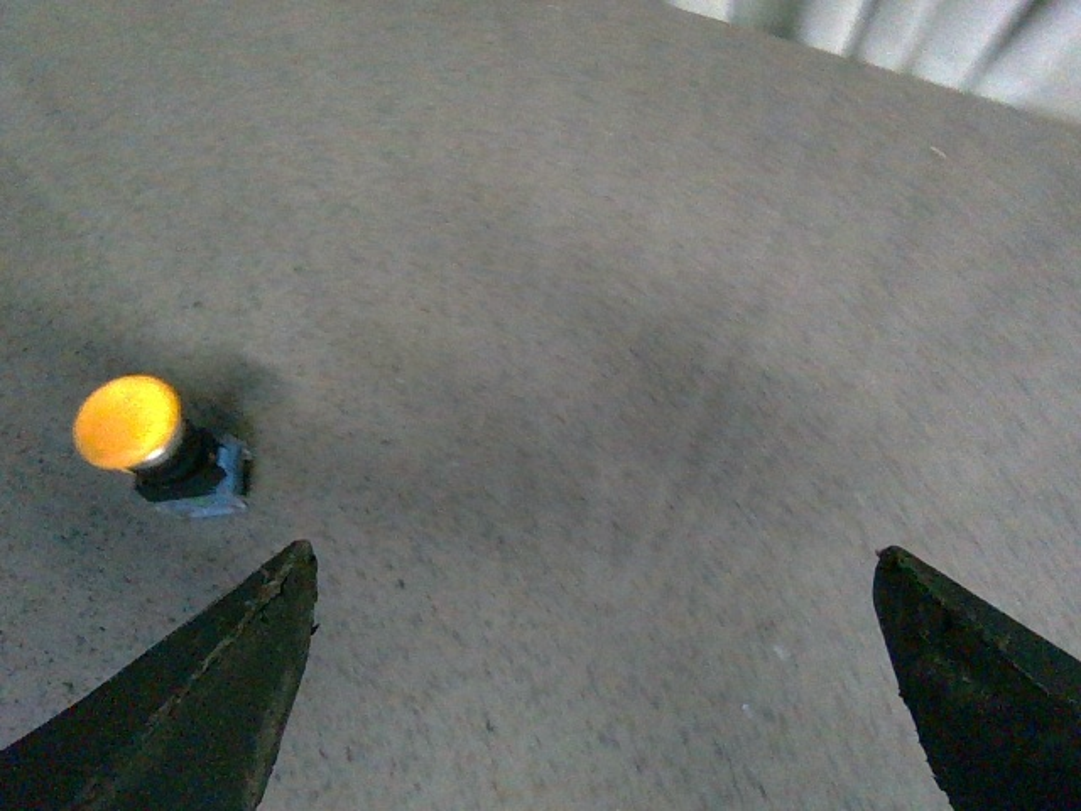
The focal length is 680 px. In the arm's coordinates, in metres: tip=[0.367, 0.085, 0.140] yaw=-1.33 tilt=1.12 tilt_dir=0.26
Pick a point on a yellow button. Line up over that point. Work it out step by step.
Yellow button: at (129, 421)
Going straight down, the gripper lands at: (573, 747)
Offset right in the picture ≈ -0.164 m
Offset up in the picture ≈ 0.097 m
Picture right, in the arm's axes = (cos(yaw), sin(yaw)) = (cos(-1.33), sin(-1.33)) = (0.238, -0.971)
Picture up, in the arm's axes = (-sin(yaw), cos(yaw)) = (0.971, 0.238)
Move = offset right × picture right + offset up × picture up = -0.164 × (0.238, -0.971) + 0.097 × (0.971, 0.238) = (0.055, 0.182) m
Target = tip + move = (0.367, 0.085) + (0.055, 0.182) = (0.422, 0.267) m
Distance to move = √(0.055² + 0.182²) = 0.190 m
Lined up to begin with (within 0.02 m)? 0.190 ≥ 0.02, so no
